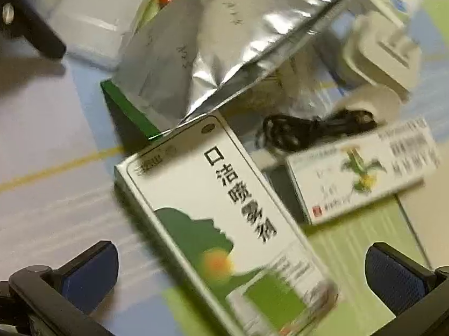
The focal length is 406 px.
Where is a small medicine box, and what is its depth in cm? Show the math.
Pixel: (361, 177)
Endpoints: (352, 138), (378, 200)
Span in pixels = sqrt((378 - 352)^2 + (200 - 138)^2) = 67 px
Physical span ≈ 4.3 cm
Distance = focal length * physical span / span in pixels = 406 * 4.3 / 67 = 26.1 cm
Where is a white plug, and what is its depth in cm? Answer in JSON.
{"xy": [383, 52], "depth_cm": 29.4}
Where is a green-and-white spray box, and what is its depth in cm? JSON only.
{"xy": [222, 223], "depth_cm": 18.7}
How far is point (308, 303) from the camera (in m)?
0.191
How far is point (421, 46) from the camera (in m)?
0.373
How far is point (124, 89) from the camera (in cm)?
20.0
